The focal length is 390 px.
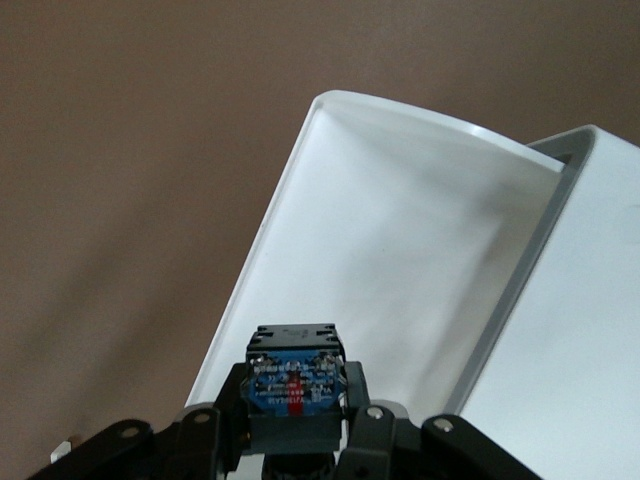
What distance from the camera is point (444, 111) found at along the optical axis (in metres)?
0.43

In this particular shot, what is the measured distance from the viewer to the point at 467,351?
0.21 meters

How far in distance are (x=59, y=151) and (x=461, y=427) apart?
50.2 cm

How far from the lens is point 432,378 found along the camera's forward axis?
0.733 ft

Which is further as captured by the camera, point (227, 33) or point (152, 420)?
point (152, 420)

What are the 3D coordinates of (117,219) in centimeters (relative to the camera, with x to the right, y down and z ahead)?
(-23.8, -2.6, 44.7)

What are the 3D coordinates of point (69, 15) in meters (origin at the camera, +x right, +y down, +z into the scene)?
(-0.280, -0.251, 0.425)

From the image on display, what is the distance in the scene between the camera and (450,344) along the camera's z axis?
22.2 cm

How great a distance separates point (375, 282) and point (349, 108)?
0.10 metres

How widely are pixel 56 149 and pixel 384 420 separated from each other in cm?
48.7

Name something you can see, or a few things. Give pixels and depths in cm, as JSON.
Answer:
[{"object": "open white tray", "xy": [401, 251], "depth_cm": 23.4}]

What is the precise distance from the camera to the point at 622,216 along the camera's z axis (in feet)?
0.51

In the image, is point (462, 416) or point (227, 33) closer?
point (462, 416)

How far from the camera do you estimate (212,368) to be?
8.84 inches

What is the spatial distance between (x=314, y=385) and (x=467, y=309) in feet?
0.39

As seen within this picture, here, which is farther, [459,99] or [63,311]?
[63,311]

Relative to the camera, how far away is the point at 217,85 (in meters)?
0.43

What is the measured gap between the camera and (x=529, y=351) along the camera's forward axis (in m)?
0.16
